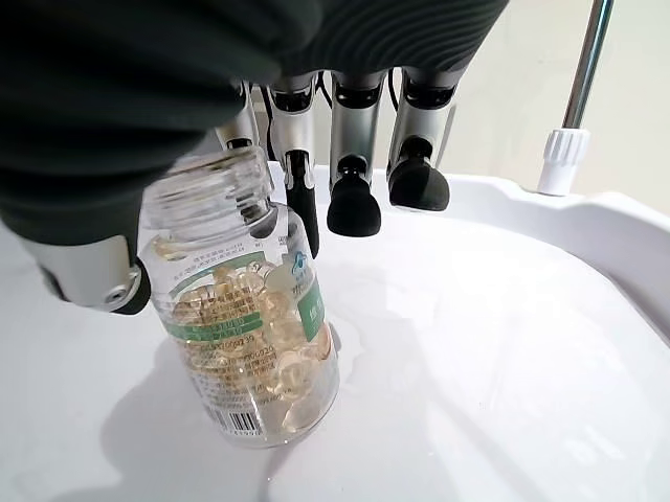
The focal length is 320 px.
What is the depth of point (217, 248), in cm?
8.1
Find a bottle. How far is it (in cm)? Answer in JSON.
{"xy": [251, 334], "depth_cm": 8.7}
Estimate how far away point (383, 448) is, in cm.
11.8
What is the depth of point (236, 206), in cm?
8.1
